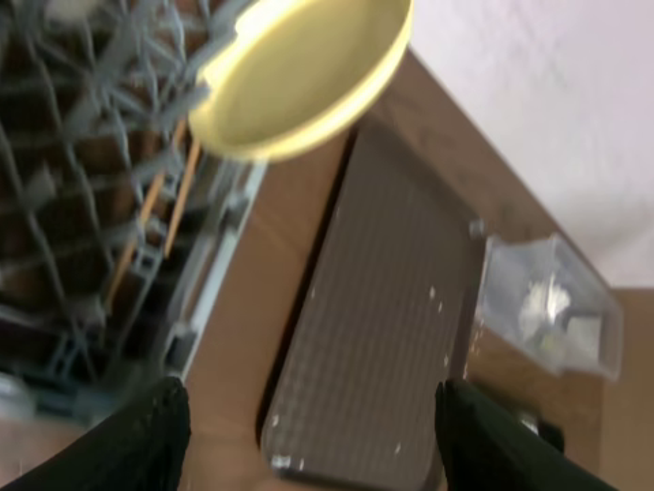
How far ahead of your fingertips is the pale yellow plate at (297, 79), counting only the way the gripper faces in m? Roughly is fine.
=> 0.27 metres
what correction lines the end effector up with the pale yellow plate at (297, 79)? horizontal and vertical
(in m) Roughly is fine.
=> Left by 0.01 metres, up by 0.04 metres
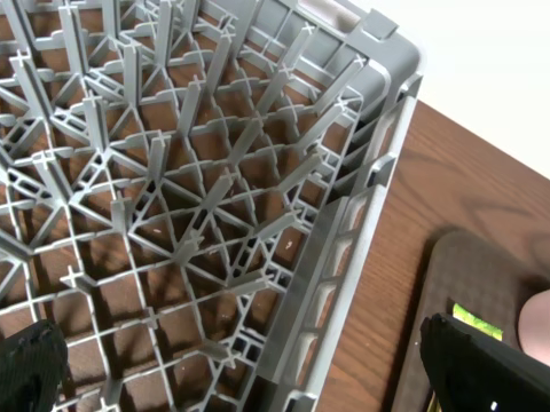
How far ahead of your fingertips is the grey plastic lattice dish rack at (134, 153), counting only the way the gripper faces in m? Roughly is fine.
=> 0.25 metres
